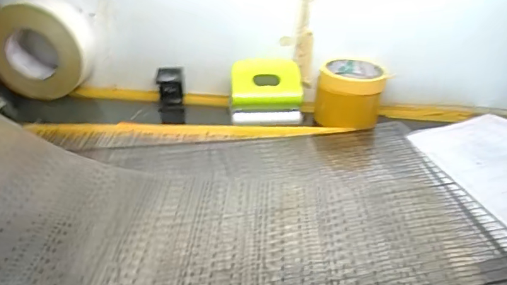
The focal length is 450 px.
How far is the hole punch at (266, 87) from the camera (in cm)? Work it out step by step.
Endpoints: (230, 91), (303, 91)
Actual size ≈ 10.4 cm
Apparent size = 303 - 230 = 73 px
Distance = focal length · actual size / apparent size = 450 · 10.4 / 73 = 64.1 cm
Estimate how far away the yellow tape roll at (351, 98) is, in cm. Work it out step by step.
Endpoints: (315, 91), (383, 90)
Actual size ≈ 9.7 cm
Apparent size = √((383 - 315)² + (91 - 90)²) = 68 px
Distance = focal length · actual size / apparent size = 450 · 9.7 / 68 = 64.2 cm
